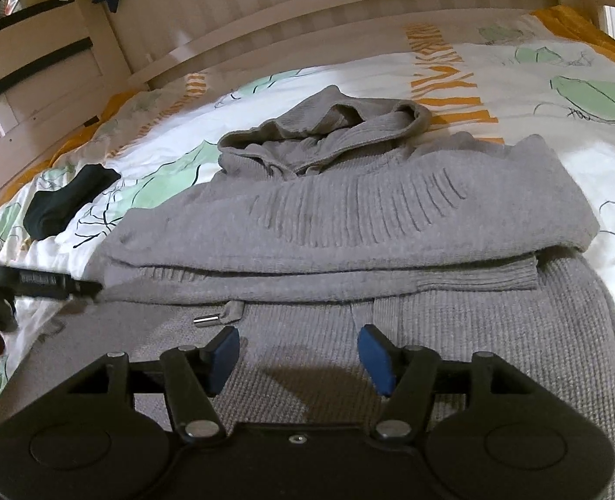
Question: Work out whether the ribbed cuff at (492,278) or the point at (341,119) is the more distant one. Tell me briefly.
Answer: It would be the point at (341,119).

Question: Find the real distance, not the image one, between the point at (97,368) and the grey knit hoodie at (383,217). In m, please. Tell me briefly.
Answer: Close to 0.174 meters.

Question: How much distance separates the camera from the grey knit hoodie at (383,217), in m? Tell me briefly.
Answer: Estimated at 0.200 meters.

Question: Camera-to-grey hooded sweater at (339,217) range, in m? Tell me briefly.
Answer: Approximately 0.210 meters.

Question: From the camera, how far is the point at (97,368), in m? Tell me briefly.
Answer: About 0.074 meters from the camera.

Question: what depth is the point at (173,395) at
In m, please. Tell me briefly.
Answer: The depth is 0.066 meters.

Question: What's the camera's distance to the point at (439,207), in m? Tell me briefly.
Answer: Maybe 0.191 meters.

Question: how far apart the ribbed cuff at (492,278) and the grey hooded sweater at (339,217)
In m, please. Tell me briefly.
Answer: They're about 0.105 meters apart.

